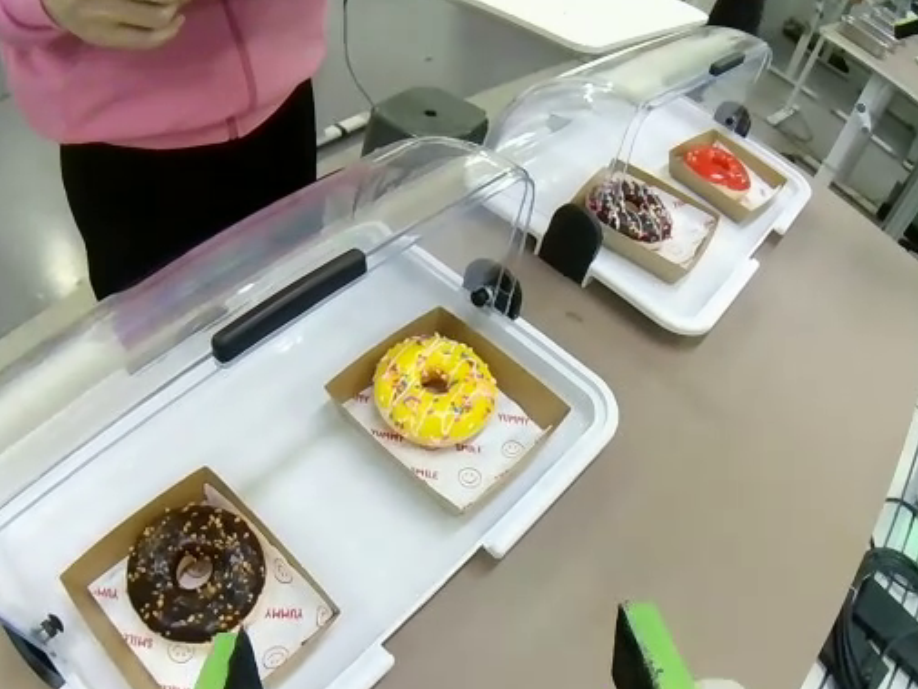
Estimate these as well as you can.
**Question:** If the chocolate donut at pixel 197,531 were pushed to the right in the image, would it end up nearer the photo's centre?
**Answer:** yes

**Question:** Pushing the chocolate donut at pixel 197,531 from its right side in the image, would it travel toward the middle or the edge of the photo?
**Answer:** the edge

